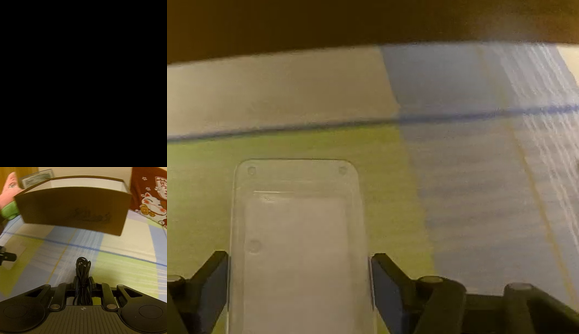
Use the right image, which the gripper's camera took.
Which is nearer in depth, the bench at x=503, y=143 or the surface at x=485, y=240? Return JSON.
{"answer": "surface at x=485, y=240"}
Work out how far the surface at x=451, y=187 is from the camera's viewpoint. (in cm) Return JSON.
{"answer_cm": 21.1}
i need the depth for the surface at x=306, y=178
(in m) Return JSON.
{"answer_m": 0.163}
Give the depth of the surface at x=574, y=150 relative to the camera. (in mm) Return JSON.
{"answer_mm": 238}
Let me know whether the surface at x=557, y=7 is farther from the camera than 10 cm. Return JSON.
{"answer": true}
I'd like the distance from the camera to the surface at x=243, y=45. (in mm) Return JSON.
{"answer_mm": 230}
